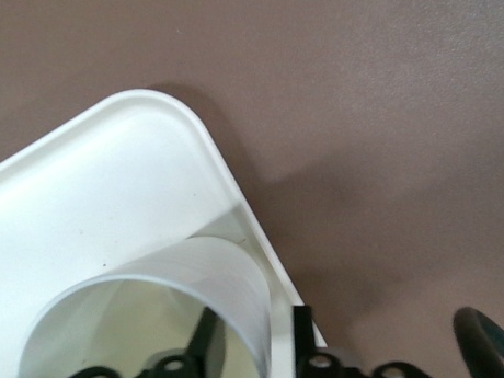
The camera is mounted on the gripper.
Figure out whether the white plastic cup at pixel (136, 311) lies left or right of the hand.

Left.

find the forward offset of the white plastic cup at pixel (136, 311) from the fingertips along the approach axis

0.026 m.

